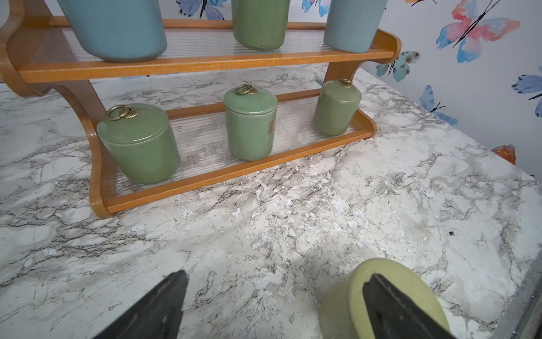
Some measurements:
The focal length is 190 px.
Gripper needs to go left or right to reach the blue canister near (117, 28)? left
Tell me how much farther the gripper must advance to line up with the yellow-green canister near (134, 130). 6.0 inches
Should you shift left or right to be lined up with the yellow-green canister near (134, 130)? left
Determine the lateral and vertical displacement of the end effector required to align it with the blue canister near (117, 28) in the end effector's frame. left: 5.3 inches, up: 4.6 inches
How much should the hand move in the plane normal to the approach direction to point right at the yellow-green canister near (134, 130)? left: 6.3 inches, up: 1.2 inches
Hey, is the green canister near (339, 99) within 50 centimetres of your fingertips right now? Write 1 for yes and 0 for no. 1
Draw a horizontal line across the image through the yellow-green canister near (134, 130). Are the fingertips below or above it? below
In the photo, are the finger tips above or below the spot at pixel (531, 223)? below
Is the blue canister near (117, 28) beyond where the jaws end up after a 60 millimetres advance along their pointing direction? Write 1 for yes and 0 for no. 1
